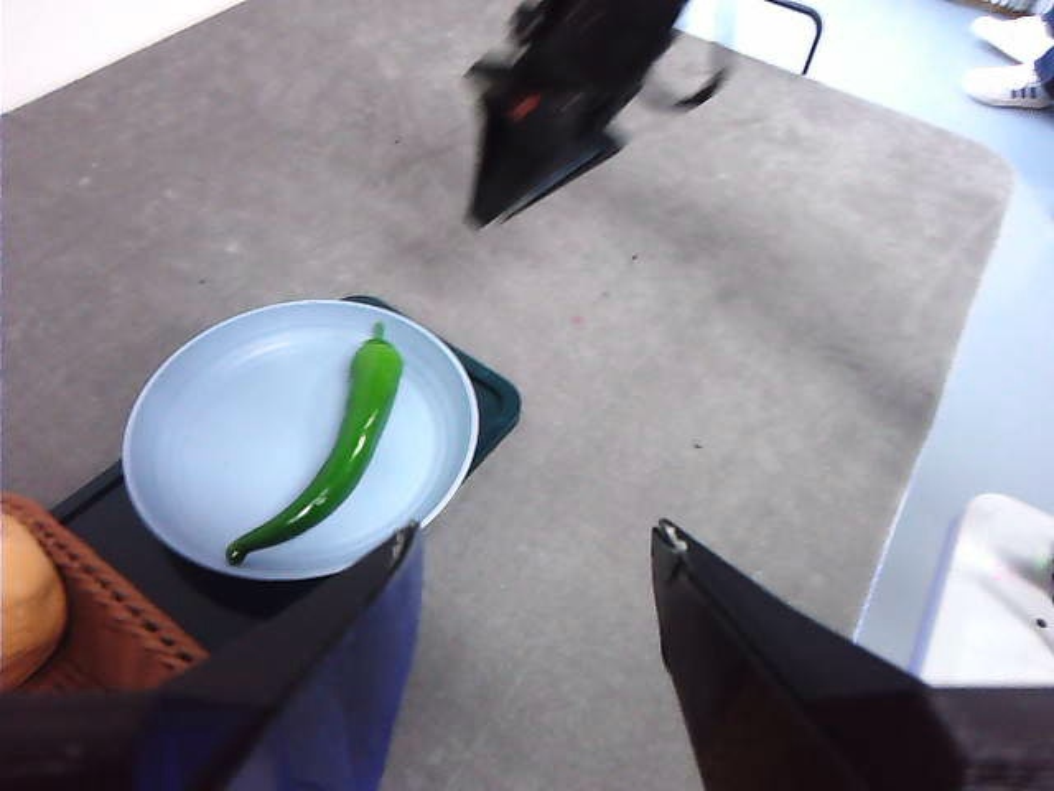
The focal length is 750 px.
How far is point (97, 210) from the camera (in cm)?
58.3
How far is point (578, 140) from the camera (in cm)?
38.0
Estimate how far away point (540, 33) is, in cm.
36.5
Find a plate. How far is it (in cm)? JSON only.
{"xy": [233, 427], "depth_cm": 47.1}
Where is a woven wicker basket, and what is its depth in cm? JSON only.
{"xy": [122, 643], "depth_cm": 34.3}
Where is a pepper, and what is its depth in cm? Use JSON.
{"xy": [374, 363], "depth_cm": 48.5}
